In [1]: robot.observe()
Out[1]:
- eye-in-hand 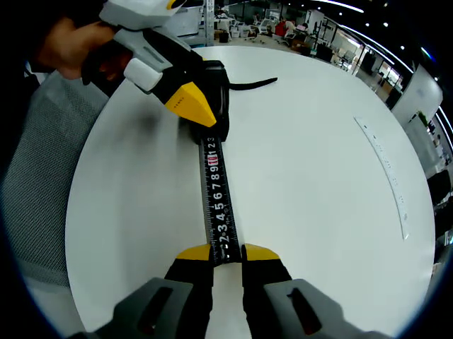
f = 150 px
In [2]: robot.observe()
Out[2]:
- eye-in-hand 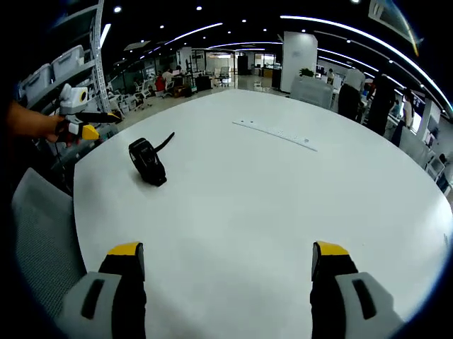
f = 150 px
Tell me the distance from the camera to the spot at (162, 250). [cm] 18.7 cm
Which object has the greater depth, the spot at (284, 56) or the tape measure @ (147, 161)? the spot at (284, 56)
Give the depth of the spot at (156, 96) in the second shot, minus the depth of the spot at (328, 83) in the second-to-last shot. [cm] 394.5 cm
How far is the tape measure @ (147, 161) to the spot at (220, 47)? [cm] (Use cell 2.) 667.8 cm
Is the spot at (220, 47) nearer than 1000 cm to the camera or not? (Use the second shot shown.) yep
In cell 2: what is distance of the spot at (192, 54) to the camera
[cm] 448.1 cm
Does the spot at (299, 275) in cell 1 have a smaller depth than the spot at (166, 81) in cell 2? yep
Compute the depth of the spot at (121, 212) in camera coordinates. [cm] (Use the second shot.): 23.6 cm
